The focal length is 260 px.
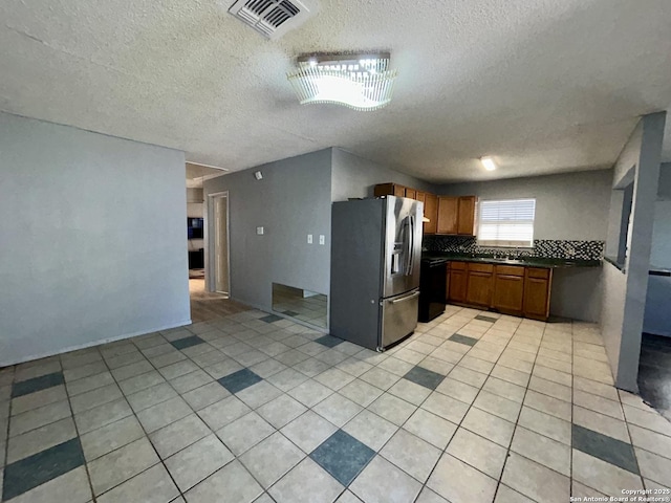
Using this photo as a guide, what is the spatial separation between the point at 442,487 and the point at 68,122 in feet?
14.5

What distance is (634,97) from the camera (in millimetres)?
2031

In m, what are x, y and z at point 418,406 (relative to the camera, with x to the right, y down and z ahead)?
(0.66, 1.23, 2.10)

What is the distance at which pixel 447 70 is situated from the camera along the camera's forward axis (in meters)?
1.74

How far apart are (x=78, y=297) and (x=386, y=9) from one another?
3.91m

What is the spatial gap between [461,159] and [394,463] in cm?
371

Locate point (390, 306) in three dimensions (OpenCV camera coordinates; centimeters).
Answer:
(64, 64, 309)

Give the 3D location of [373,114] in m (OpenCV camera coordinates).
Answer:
(0.35, -1.25, 2.42)

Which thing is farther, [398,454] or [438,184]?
[438,184]

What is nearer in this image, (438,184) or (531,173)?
(531,173)

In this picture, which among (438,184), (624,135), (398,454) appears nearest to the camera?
(398,454)

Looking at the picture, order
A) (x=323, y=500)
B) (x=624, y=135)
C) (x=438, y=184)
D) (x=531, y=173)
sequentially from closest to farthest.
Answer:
(x=323, y=500) < (x=624, y=135) < (x=531, y=173) < (x=438, y=184)

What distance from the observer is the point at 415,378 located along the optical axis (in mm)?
2500

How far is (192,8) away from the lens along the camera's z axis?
1.29 metres

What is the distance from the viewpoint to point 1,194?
2518 mm

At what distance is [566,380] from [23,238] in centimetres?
546

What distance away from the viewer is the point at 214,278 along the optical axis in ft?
19.3

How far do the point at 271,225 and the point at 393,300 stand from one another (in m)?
2.32

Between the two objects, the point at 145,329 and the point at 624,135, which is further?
the point at 145,329

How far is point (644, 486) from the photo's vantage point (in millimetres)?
1447

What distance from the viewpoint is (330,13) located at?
1311 millimetres

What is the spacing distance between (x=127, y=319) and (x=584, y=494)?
14.4ft

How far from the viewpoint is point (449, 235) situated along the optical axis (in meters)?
5.64
